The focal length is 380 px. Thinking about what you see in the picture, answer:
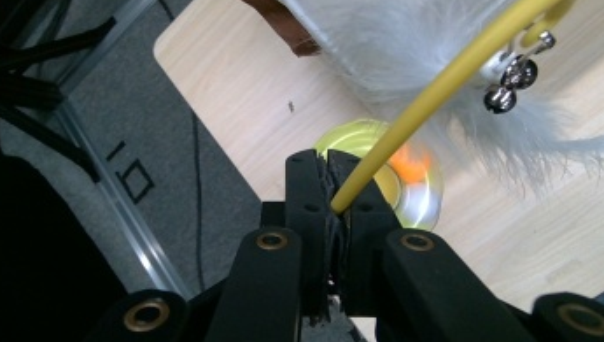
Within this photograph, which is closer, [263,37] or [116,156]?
[263,37]

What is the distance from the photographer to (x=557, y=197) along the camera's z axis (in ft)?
1.380

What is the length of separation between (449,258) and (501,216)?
41.6 cm

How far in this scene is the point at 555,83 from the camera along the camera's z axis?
420 millimetres

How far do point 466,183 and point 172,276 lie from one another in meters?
1.095

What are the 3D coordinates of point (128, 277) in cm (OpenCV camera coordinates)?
(-61.0, 37.5, 131.7)

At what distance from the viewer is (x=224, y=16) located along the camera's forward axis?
1.729 ft

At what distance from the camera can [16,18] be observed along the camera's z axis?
4.442 feet

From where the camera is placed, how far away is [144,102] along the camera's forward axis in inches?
51.14

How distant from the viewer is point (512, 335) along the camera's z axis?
53 millimetres

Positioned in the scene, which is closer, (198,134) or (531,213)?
(531,213)

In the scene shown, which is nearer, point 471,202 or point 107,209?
point 471,202

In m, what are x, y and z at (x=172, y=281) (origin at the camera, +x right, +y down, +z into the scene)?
(-0.438, 0.372, 1.273)

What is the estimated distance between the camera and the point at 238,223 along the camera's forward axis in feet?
3.957

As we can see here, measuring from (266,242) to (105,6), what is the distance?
1582 mm

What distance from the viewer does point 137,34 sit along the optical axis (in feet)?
4.293

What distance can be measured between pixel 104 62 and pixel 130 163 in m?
0.391
